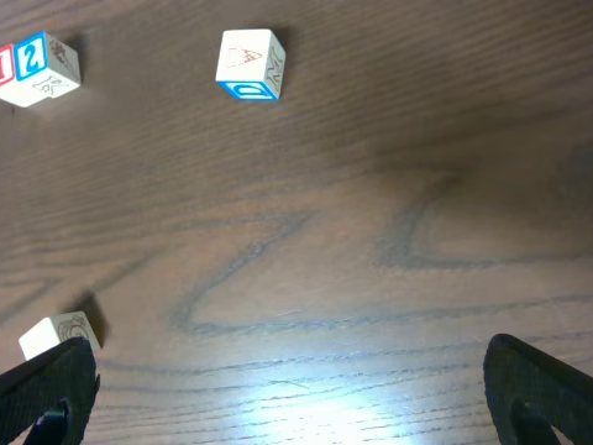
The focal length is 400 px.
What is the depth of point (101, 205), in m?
0.282
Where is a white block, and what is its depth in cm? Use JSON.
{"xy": [251, 67], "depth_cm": 22.3}
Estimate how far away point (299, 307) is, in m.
0.231
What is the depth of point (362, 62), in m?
0.232
